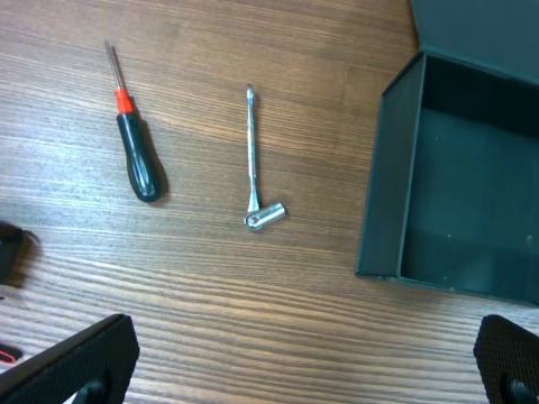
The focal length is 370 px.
For the screwdriver near (143,163), the stationary target, which direction must the small socket wrench near (259,218) be moved horizontally in the image?
left
Is the gripper's fingertip position short of the small socket wrench near (259,218) after moving 0.16 m forward?
Yes.
